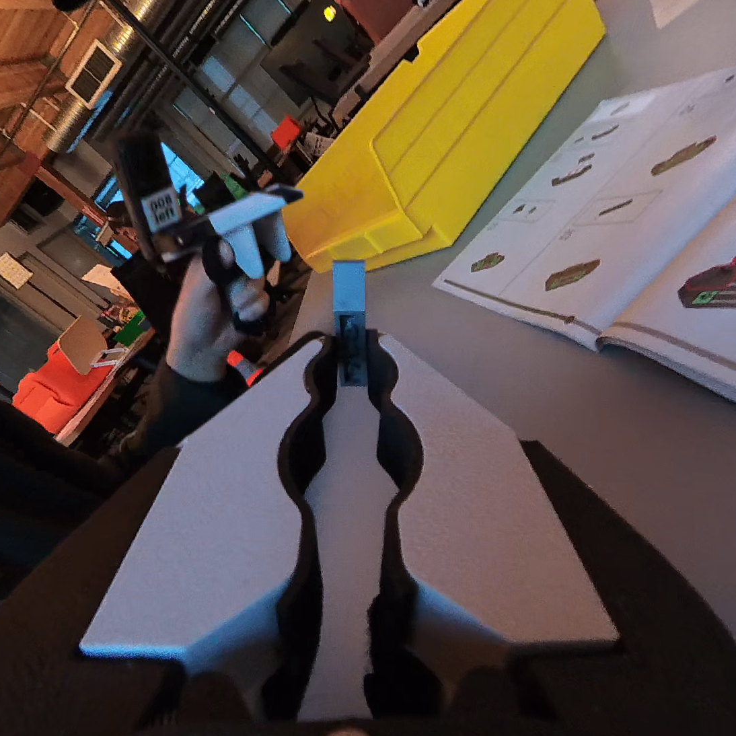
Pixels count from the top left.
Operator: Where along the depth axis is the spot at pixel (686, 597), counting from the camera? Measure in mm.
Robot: 69 millimeters
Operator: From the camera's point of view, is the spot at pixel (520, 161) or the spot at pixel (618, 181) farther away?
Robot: the spot at pixel (520, 161)
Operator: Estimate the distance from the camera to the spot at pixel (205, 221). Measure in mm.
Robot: 422 millimeters
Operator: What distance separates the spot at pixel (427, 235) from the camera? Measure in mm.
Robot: 431 millimeters
